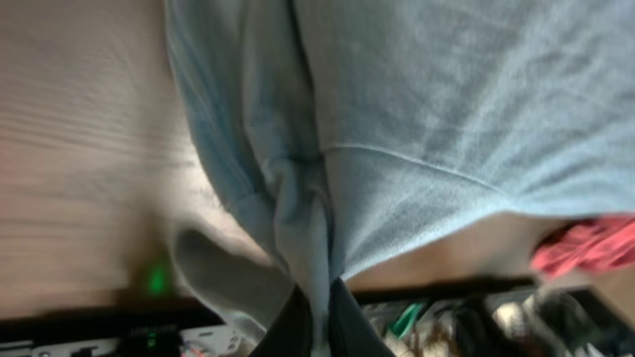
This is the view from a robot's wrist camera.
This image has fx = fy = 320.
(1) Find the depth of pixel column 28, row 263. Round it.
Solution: Roughly 26 cm from the viewpoint.
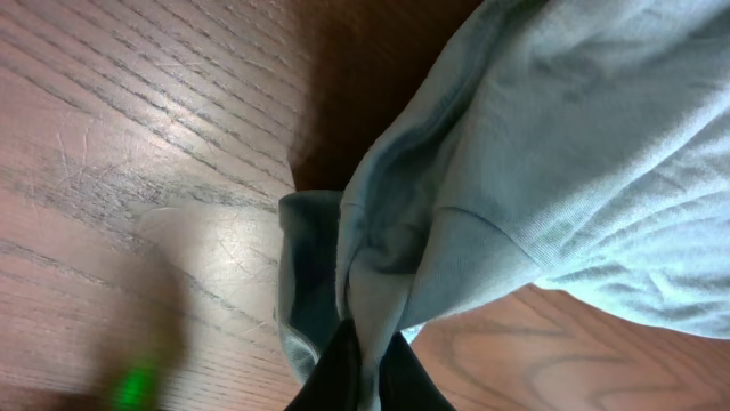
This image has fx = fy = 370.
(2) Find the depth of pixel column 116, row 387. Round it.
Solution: Roughly 21 cm from the viewpoint.
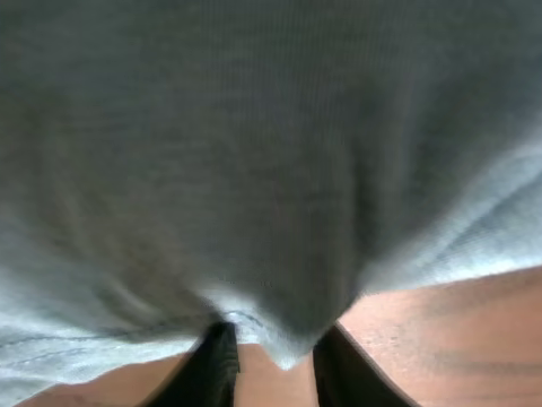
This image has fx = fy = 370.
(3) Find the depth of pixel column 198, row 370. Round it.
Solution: Roughly 6 cm from the viewpoint.
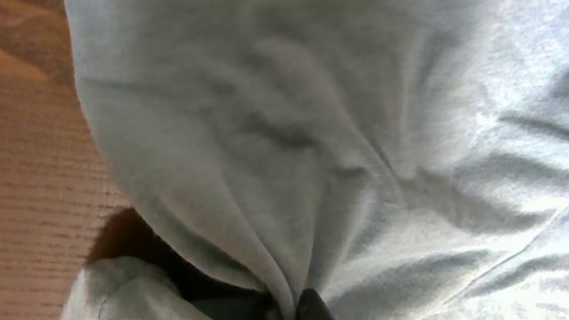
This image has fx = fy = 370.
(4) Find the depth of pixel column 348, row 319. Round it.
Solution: Roughly 15 cm from the viewpoint.
